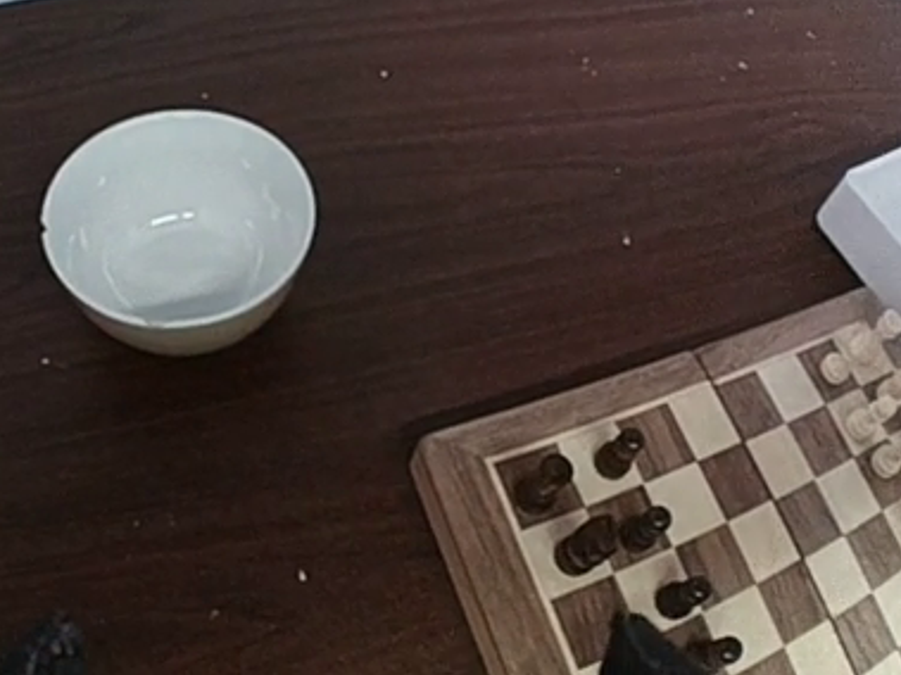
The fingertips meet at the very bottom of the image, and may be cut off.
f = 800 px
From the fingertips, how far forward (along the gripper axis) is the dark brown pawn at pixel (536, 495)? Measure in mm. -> 167
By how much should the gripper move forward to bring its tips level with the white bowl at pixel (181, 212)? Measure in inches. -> 11.3
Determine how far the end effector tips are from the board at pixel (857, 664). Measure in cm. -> 30.6
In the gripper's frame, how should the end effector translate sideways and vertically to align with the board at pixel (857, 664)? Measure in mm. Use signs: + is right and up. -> (+221, -185)
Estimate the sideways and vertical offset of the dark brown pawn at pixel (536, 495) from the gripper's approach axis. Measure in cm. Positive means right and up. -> (+7.4, -12.3)
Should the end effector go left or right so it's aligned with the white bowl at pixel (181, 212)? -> left
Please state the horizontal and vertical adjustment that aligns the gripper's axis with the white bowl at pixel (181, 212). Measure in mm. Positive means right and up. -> (-79, -54)
